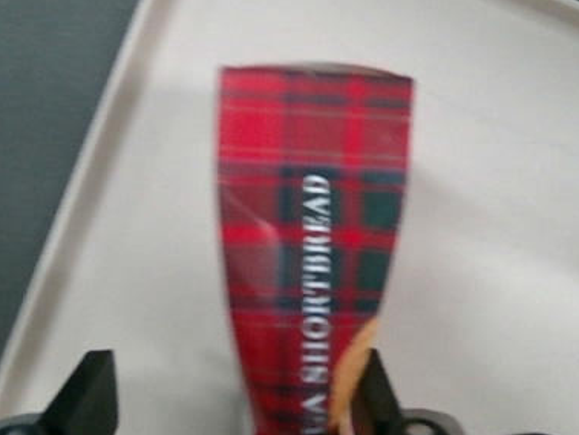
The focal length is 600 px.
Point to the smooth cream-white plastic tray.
(x=572, y=199)

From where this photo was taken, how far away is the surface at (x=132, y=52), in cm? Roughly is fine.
about 21 cm

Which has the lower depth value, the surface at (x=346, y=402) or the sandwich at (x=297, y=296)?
not visible

